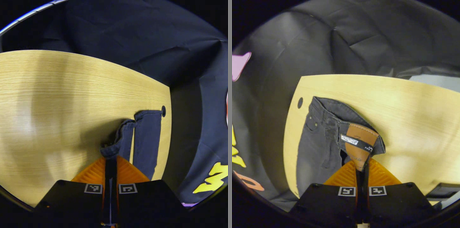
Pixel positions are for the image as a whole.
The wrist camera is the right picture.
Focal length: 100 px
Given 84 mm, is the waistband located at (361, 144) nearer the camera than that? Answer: no
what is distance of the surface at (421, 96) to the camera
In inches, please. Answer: 6.2 in
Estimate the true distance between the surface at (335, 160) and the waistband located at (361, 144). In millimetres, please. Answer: 143 mm
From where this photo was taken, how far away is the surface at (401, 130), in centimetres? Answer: 17.3 cm
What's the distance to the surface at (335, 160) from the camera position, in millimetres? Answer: 233 mm
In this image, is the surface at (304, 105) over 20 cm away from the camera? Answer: yes
